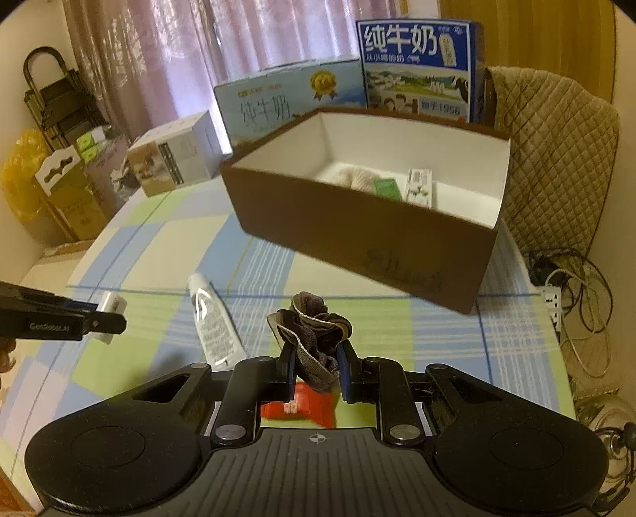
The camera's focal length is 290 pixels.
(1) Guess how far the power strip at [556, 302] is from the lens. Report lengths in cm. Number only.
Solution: 50.4
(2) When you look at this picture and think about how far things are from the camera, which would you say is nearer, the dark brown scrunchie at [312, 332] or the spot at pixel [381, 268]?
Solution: dark brown scrunchie at [312, 332]
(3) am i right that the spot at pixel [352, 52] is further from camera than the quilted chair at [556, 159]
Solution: Yes.
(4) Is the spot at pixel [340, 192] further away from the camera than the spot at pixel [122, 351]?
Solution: No.
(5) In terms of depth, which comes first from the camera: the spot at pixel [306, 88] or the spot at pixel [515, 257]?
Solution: spot at pixel [515, 257]
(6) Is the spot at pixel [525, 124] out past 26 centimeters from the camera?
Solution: Yes.
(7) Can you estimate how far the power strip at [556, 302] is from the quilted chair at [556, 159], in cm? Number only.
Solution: 33.4
